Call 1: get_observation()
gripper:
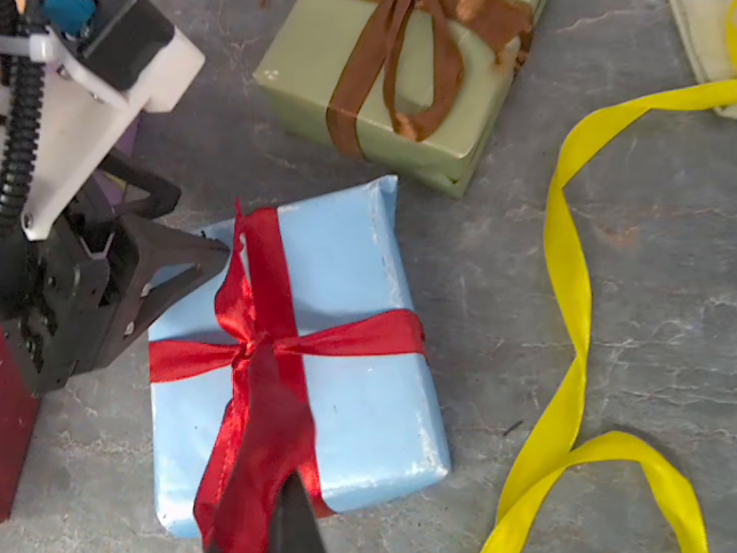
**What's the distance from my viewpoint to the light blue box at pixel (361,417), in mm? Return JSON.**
{"result_mm": 279}

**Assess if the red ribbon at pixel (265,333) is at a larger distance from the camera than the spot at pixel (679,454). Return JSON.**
{"result": false}

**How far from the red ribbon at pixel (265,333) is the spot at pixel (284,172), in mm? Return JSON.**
{"result_mm": 141}

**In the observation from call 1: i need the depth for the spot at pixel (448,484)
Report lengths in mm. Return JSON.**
{"result_mm": 350}

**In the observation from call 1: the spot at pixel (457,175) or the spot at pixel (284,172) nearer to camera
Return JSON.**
{"result": "spot at pixel (457,175)"}

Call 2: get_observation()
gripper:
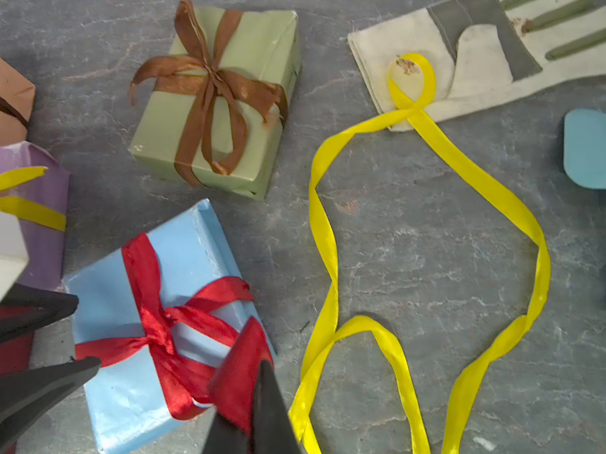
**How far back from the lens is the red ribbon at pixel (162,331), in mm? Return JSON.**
{"result_mm": 247}

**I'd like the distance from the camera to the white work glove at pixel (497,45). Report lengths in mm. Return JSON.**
{"result_mm": 388}

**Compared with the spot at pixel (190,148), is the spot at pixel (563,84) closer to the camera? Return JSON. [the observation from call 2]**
{"result": false}

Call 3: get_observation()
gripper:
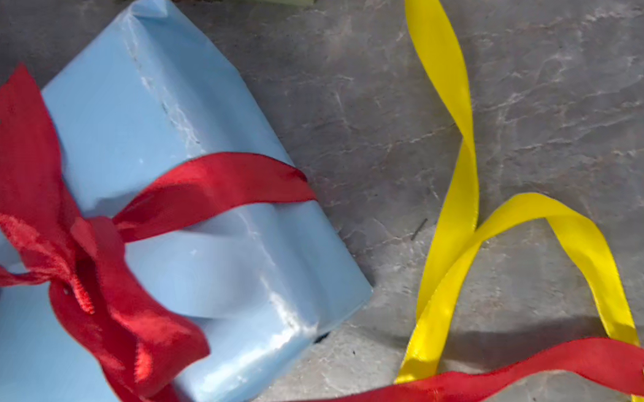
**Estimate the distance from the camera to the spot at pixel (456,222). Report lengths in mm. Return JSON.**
{"result_mm": 194}

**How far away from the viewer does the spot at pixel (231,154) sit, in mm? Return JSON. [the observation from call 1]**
{"result_mm": 403}

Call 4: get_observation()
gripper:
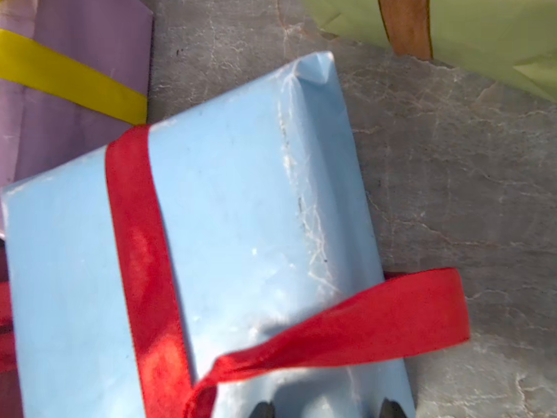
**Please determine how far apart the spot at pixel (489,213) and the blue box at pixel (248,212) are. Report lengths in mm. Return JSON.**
{"result_mm": 112}

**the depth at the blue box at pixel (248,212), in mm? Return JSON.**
{"result_mm": 98}

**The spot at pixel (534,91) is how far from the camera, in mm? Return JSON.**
{"result_mm": 130}

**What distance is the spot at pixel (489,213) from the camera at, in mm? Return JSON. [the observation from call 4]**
{"result_mm": 140}

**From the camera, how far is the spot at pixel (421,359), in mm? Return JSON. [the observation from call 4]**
{"result_mm": 147}

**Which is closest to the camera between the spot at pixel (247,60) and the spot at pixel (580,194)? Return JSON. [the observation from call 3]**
{"result": "spot at pixel (580,194)"}

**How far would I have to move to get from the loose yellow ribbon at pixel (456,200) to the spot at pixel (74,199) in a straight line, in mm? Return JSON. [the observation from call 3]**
{"result_mm": 156}

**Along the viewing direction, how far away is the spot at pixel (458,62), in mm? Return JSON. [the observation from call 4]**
{"result_mm": 143}

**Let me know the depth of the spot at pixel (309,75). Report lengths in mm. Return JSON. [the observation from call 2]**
{"result_mm": 396}

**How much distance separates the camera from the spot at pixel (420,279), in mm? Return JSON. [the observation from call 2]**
{"result_mm": 345}

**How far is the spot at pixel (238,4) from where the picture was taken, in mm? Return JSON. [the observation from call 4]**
{"result_mm": 209}

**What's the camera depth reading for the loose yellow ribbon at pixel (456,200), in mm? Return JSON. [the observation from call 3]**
{"result_mm": 195}

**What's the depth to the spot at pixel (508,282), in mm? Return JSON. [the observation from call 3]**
{"result_mm": 188}

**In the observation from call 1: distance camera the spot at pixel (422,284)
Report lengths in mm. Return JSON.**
{"result_mm": 374}

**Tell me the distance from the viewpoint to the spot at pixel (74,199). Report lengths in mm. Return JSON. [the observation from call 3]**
{"result_mm": 156}

